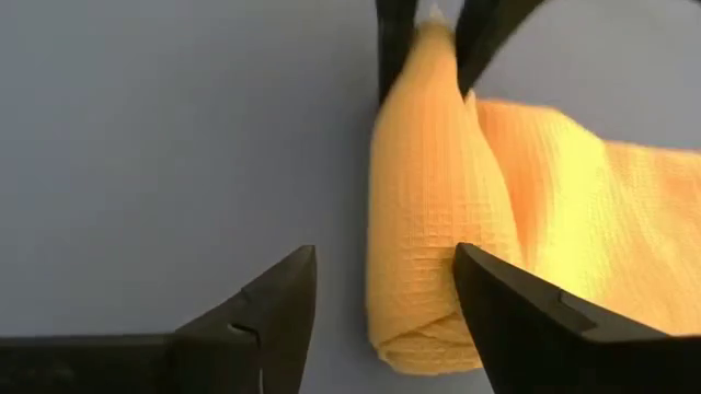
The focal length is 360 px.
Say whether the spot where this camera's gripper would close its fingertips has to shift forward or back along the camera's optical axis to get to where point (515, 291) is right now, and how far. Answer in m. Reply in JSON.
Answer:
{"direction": "back", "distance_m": 0.035}

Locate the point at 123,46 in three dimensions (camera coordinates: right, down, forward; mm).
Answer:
(-97, -65, 149)

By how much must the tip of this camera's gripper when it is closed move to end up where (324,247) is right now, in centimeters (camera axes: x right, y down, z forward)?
(-2.1, 0.1, 3.3)

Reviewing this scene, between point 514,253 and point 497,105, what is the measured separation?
102 mm

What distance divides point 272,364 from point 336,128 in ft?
0.399

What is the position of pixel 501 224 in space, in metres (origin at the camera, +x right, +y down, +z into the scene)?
(0.050, 0.009, 0.118)

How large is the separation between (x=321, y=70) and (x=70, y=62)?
105mm

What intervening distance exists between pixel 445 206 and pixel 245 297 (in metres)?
0.071

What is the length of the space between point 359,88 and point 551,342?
15.1 cm

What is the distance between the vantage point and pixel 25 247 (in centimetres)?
10.9

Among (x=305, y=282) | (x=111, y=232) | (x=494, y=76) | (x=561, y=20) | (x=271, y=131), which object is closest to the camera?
(x=305, y=282)

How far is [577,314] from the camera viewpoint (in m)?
0.066

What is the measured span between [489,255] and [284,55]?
0.452 ft

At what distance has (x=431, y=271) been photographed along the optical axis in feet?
0.362

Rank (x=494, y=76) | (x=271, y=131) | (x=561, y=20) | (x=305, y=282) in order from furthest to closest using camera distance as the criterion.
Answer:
(x=561, y=20) > (x=494, y=76) > (x=271, y=131) > (x=305, y=282)

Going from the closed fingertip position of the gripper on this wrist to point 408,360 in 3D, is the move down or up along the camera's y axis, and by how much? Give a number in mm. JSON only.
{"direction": "down", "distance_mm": 35}

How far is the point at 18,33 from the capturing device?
136 millimetres

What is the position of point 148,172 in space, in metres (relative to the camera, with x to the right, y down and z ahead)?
(-0.076, -0.010, 0.131)

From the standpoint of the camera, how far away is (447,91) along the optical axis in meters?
0.135

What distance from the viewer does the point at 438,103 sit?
0.132m

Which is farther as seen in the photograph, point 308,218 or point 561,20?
point 561,20

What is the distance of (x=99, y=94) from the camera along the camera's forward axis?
0.137 metres

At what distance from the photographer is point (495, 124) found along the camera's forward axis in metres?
0.183

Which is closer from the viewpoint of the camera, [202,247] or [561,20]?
[202,247]

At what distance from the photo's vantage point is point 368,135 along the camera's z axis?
0.173 meters

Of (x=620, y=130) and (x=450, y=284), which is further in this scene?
(x=620, y=130)

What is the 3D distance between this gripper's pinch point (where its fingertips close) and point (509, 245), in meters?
0.043
